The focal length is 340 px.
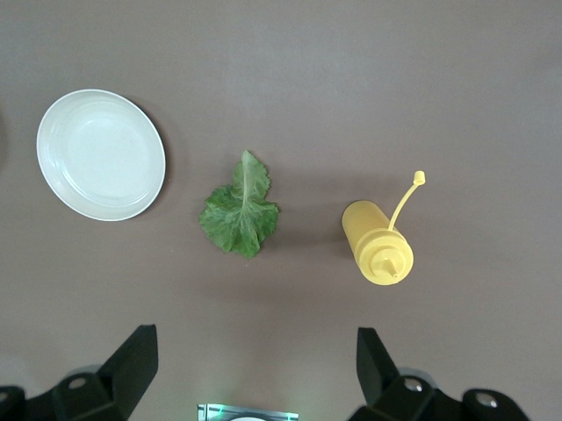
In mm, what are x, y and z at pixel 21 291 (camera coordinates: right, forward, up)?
(-473, 609, -145)

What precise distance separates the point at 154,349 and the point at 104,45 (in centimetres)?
49.9

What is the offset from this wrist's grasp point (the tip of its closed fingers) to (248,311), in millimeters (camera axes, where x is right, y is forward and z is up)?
(-51, 434, -116)

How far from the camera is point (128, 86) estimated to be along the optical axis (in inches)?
19.82

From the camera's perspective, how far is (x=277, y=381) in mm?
634

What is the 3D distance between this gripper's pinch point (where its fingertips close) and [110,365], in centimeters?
6.9

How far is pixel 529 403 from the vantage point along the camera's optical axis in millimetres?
617

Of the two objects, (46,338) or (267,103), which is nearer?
(267,103)

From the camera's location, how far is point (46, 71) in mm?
504

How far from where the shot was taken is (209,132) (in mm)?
517

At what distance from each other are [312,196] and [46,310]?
0.53m

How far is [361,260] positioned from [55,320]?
0.58 m

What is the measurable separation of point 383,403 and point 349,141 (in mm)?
448

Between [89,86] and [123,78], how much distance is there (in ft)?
0.18

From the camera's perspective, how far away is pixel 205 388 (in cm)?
64.7

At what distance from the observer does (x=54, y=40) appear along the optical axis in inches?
19.38

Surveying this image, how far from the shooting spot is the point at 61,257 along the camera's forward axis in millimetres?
586

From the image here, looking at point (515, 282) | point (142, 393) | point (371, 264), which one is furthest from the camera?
point (515, 282)

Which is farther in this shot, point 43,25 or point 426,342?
point 426,342

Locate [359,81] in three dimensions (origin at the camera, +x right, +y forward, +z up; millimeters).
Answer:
(109, 485, 187)

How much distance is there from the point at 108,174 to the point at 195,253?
188mm

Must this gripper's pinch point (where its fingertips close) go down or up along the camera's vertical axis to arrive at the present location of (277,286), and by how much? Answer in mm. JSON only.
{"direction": "down", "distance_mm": 68}

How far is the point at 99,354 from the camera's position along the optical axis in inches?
25.10

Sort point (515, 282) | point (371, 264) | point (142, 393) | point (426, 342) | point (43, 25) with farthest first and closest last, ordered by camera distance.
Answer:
point (426, 342)
point (515, 282)
point (43, 25)
point (371, 264)
point (142, 393)

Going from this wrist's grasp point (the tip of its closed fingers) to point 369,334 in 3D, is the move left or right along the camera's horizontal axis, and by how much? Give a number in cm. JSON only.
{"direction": "right", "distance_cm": 4.6}

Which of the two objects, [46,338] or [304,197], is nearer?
[304,197]

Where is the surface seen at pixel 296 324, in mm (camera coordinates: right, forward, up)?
(23, 599, -198)
